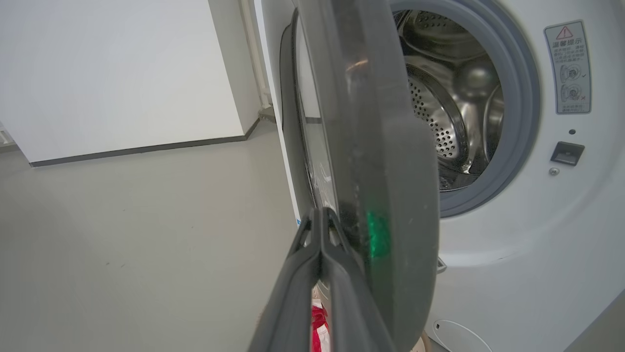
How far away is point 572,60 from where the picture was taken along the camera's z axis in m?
0.197
